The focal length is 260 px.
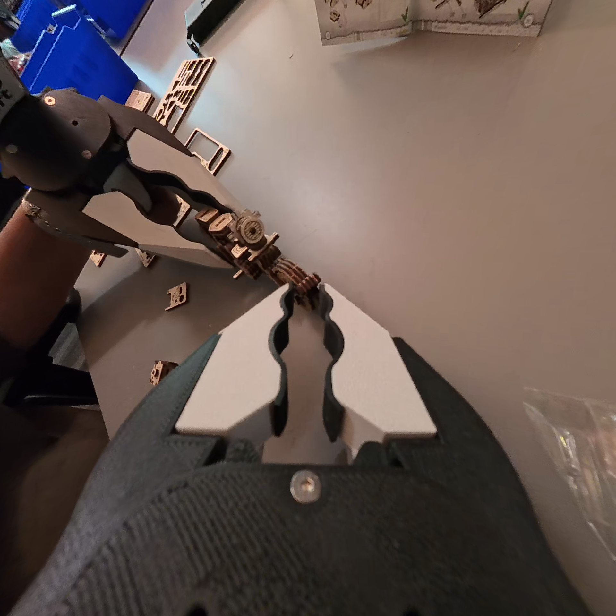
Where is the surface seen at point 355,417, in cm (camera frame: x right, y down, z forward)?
(1.2, 2.9, 6.7)

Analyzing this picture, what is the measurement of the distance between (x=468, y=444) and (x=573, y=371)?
0.311 feet

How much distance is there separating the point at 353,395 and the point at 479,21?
25.6 centimetres

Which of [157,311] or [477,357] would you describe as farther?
[157,311]

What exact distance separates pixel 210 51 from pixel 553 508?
1.879 ft

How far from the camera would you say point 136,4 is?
0.59 m

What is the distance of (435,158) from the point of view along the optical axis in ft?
0.56

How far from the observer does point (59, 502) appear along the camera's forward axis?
0.792ft

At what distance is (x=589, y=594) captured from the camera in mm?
97

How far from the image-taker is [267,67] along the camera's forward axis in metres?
0.29

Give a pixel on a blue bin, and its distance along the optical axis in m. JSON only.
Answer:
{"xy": [73, 60], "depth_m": 0.412}

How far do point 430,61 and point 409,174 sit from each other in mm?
93

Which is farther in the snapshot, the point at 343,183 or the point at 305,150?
the point at 305,150

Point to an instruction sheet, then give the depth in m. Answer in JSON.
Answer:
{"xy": [433, 20], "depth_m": 0.188}

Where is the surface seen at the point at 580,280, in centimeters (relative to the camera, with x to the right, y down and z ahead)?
(12.7, -1.3, 12.0)

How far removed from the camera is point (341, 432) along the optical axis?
75 millimetres

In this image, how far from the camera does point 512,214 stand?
140 mm

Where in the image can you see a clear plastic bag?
(573, 466)

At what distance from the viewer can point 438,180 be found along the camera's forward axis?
164mm

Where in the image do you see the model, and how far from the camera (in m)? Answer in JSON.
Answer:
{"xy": [246, 240], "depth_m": 0.146}
